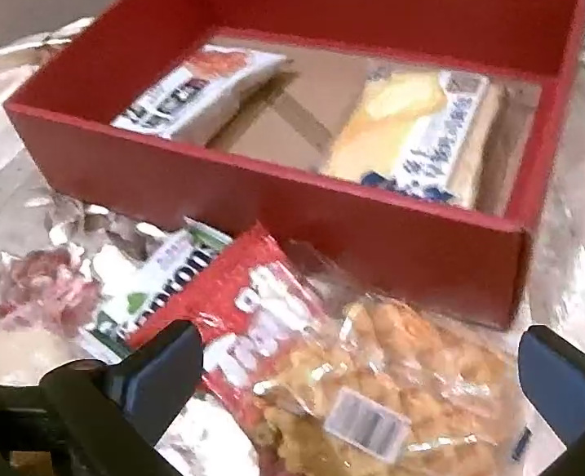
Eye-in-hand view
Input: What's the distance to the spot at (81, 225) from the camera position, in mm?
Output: 335 mm
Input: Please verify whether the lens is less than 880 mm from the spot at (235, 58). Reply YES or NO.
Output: YES
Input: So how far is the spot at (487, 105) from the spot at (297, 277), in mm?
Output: 137 mm
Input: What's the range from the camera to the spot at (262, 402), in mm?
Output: 215 mm
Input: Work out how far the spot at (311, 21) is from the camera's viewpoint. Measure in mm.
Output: 390 mm
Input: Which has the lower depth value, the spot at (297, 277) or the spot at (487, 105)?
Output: the spot at (297, 277)
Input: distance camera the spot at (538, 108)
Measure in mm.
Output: 319 mm
